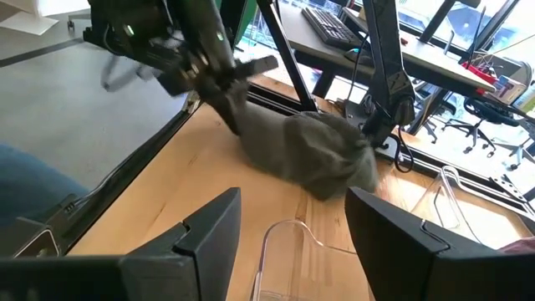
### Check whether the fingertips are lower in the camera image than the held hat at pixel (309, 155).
Yes

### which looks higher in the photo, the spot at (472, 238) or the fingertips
The fingertips

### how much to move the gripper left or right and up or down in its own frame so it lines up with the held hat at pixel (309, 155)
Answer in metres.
Right by 0.043m and down by 0.090m

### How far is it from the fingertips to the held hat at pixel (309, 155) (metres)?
Approximately 0.294m

